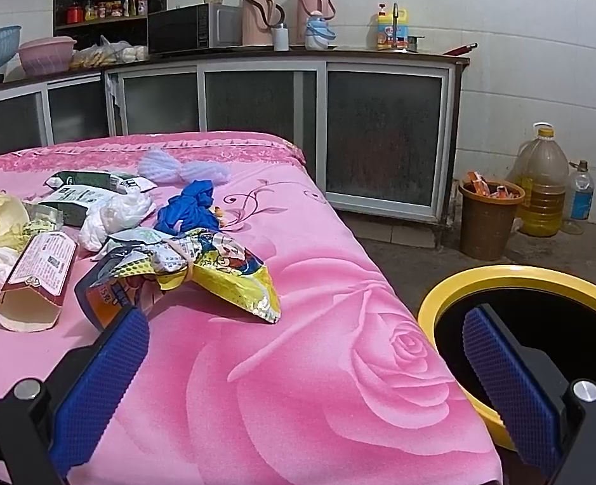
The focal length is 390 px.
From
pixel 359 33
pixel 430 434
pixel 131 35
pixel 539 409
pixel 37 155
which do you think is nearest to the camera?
pixel 539 409

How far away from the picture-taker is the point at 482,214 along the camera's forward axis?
1.335 meters

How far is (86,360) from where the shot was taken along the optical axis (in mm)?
81

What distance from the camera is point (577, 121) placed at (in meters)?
1.468

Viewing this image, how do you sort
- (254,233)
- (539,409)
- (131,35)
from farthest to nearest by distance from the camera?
(131,35) → (254,233) → (539,409)

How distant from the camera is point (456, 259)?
4.626 ft

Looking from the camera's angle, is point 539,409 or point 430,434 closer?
point 539,409

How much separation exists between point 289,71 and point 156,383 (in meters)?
1.410

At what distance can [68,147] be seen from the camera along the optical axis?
2.579 ft

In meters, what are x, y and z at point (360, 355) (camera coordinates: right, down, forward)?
(0.040, 0.073, 0.243)

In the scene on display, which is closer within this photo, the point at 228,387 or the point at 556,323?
the point at 228,387

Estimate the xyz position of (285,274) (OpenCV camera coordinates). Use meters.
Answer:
(-0.011, 0.028, 0.344)

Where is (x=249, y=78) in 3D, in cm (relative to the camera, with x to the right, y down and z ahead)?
(-20.5, -66.9, 149.7)

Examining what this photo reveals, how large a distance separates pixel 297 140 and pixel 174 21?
40.28 inches

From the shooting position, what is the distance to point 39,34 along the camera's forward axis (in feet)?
5.953

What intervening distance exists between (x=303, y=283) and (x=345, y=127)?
1.212 m

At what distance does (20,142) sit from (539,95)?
98.55 inches

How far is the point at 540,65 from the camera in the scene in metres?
1.440

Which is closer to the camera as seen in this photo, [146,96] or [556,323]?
[556,323]

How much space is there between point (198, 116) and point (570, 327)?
1659mm

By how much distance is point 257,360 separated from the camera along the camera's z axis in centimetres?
23.7

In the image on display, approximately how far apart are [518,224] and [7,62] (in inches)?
104.00

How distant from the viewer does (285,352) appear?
0.244m
